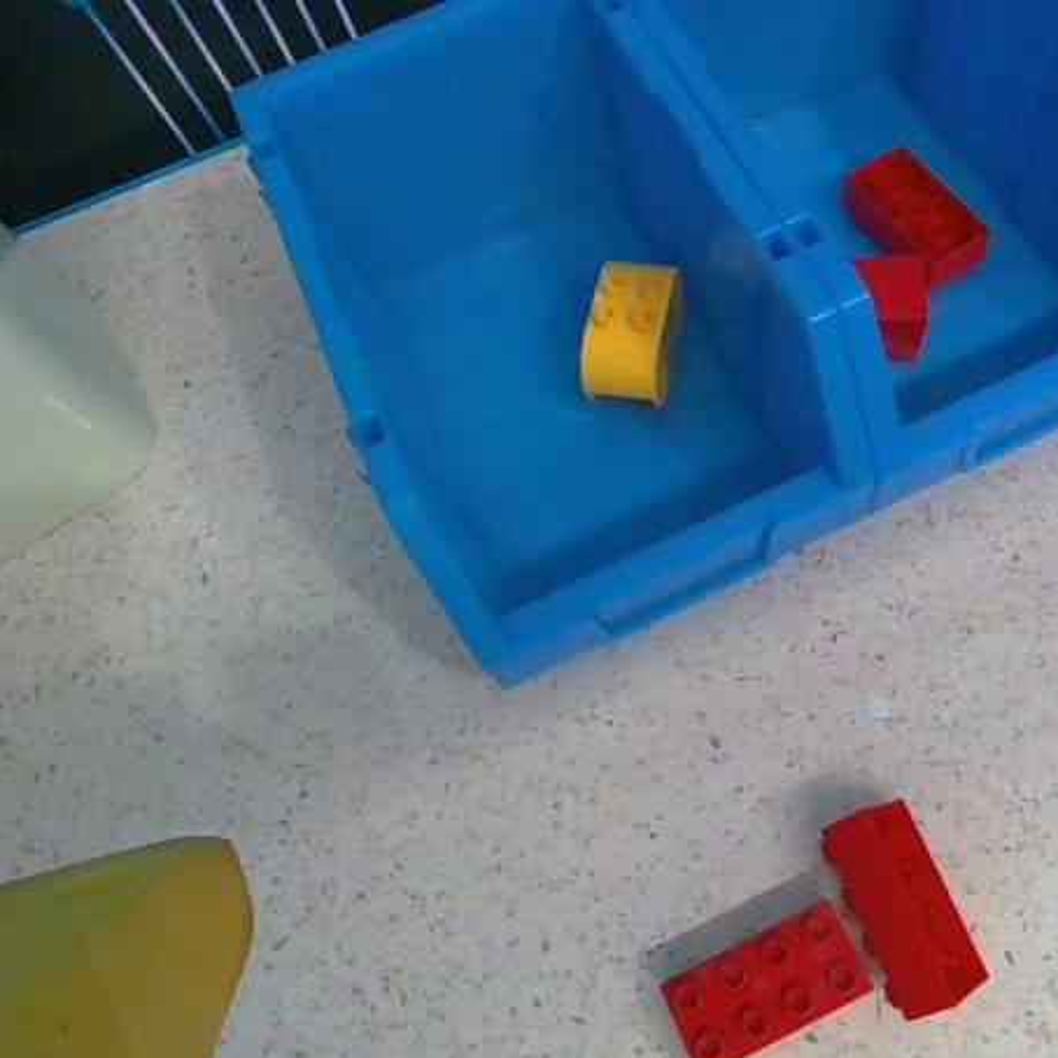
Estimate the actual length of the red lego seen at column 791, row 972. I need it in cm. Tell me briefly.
Looks like 6.3 cm.
